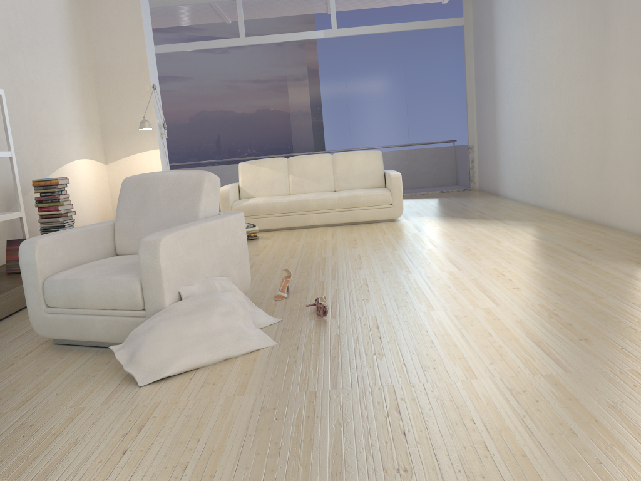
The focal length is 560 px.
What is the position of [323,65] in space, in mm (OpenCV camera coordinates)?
(58, -2945, 9344)

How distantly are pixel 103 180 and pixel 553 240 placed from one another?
5286mm

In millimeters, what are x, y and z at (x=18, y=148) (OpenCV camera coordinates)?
(-2804, -857, 5154)

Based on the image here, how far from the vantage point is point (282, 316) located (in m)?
3.13

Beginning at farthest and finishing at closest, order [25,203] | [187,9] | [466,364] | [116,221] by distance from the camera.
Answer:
[187,9], [25,203], [116,221], [466,364]

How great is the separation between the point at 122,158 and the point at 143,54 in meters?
1.32

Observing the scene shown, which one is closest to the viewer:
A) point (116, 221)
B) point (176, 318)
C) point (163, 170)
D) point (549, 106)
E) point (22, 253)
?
point (176, 318)

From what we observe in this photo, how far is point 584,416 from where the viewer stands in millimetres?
1772

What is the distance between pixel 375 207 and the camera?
21.5 ft

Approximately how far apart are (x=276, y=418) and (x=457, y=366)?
2.55 feet

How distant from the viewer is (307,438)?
5.83ft

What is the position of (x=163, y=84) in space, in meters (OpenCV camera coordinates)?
(-3.84, -3.79, 13.54)

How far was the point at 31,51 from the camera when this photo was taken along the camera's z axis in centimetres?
552

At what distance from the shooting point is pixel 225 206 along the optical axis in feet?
21.6

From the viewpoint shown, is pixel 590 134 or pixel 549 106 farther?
pixel 549 106

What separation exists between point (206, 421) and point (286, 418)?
0.93ft

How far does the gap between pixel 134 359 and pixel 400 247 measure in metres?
2.96

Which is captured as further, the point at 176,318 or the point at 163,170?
the point at 163,170

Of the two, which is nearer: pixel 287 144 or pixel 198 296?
pixel 198 296

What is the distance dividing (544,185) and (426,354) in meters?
4.82

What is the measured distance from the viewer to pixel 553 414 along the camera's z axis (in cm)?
180

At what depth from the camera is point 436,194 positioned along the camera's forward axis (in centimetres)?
945

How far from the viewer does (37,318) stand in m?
2.95
